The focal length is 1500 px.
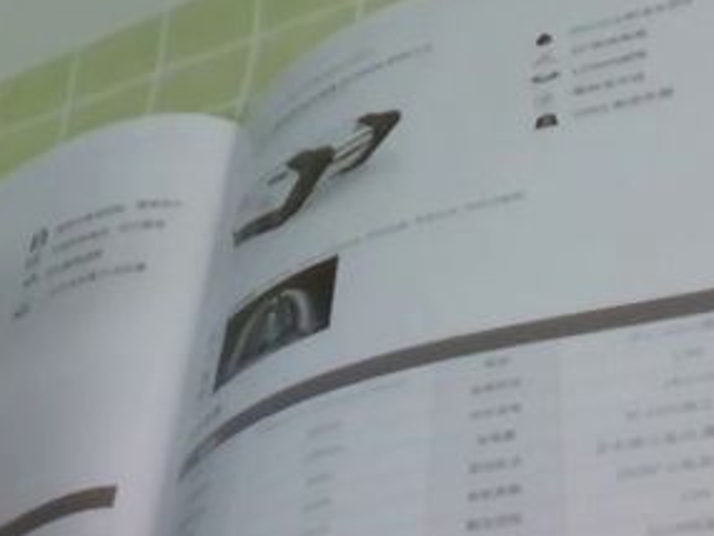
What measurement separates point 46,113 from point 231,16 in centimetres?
8.3

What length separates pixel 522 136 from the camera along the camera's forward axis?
411 mm

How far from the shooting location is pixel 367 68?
46.5cm

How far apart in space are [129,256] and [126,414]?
0.212 feet

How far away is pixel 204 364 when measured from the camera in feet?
1.33

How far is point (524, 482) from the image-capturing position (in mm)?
331

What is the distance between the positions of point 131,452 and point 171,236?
8.1cm

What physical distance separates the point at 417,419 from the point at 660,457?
6.1 cm

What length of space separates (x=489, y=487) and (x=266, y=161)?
15.7 centimetres

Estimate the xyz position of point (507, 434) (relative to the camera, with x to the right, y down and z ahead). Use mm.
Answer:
(33, 37, 342)

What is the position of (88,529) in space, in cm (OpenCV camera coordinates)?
(-6.9, 6.7, 38.9)

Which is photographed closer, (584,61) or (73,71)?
(584,61)

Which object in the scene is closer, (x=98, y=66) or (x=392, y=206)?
(x=392, y=206)

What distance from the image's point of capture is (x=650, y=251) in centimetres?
36.1

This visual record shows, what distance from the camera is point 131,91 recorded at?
1.786ft

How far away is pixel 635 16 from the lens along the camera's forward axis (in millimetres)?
423

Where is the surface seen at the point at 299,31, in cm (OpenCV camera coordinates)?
(-2.0, -8.2, 51.5)

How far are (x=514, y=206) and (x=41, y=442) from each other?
0.15 meters

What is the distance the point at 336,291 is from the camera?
0.40 metres

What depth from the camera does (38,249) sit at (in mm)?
486

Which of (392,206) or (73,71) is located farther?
(73,71)
